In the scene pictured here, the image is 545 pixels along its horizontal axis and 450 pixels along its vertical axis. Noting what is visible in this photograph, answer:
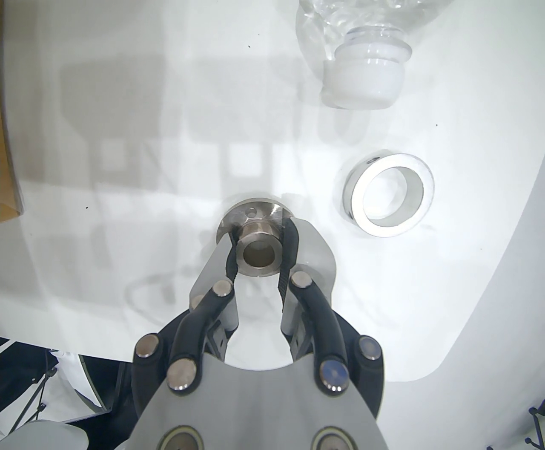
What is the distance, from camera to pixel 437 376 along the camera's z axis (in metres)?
1.008

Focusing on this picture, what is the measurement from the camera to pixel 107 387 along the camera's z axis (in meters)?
0.606

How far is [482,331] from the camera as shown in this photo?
910 mm

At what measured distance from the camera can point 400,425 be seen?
1.126 meters

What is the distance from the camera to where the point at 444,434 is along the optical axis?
3.914 ft

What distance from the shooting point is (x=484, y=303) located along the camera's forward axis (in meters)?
0.852
